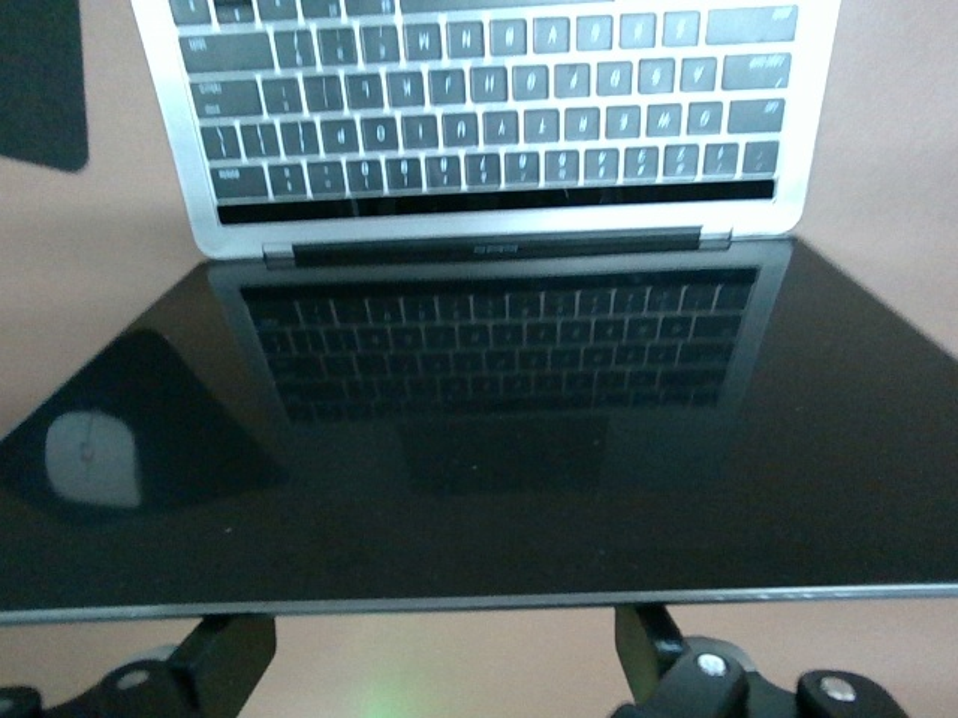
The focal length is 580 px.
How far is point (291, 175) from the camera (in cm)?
27.8
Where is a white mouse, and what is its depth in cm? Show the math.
Pixel: (92, 448)
Edges: (45, 459), (136, 459)
Size in the image = 136 - 45 = 91 px
Physical size: about 2.8 cm
Depth = focal length * physical size / size in the image = 580 * 2.8 / 91 = 17.8 cm
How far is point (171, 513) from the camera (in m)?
0.15
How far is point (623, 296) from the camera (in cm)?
24.3
